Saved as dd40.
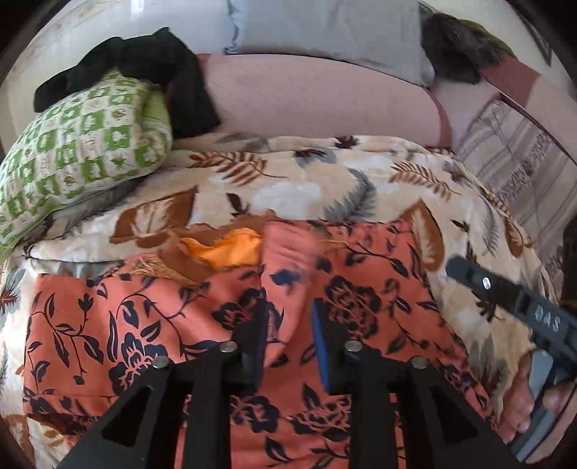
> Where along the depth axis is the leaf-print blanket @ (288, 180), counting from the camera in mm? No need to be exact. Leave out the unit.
347
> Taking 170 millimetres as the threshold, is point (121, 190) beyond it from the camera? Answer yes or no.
Yes.
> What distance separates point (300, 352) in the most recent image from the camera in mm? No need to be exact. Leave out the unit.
181
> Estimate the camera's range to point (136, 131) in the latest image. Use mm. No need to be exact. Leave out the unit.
230
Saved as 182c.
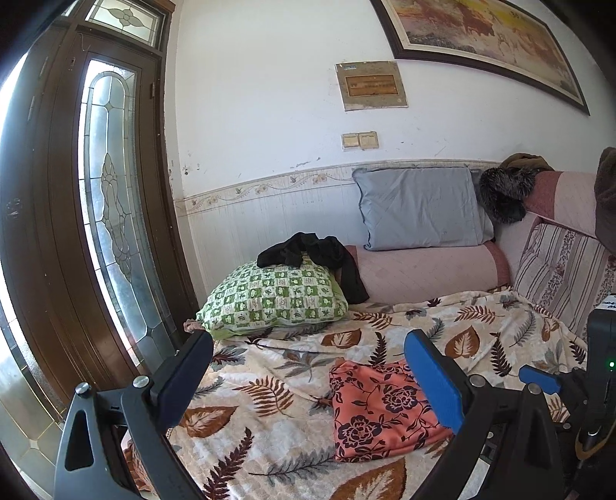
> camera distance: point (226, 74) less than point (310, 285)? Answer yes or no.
No.
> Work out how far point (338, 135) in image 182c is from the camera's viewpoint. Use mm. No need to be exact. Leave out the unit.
1009
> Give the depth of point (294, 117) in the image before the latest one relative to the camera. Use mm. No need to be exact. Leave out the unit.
392
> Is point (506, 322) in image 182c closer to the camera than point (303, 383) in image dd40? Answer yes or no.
No.
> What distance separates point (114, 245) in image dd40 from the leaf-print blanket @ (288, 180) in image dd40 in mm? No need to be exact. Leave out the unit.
278
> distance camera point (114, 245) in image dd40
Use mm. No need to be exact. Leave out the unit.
221
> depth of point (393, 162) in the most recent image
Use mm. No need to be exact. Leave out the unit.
1001
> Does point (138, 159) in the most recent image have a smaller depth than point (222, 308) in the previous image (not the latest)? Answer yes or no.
No.
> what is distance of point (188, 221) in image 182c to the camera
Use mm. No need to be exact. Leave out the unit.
1263
